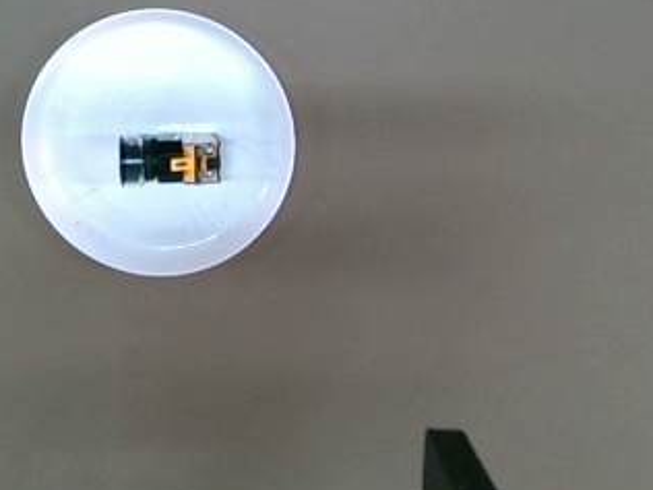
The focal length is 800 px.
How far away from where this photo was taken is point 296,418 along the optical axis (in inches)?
24.65

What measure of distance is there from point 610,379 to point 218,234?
32.0 cm

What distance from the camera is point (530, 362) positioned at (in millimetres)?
632

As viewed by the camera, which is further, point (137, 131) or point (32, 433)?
point (32, 433)

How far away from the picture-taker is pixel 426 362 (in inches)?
24.52

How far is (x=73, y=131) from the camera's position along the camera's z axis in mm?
538

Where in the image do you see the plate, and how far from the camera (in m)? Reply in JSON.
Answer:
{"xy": [100, 73], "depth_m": 0.527}

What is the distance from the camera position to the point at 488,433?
64.6cm

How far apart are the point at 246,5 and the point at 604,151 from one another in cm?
27.5

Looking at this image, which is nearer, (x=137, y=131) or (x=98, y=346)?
(x=137, y=131)

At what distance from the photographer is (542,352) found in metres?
0.630

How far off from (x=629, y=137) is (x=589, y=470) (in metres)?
0.264

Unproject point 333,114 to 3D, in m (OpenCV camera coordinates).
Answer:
(0.004, -0.091, 0.557)

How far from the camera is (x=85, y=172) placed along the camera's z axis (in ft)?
1.798

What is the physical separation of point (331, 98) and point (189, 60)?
102 mm

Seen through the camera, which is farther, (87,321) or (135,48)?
(87,321)

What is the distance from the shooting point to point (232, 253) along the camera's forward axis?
22.05 inches

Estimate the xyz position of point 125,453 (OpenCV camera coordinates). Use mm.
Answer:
(-156, 160, 621)
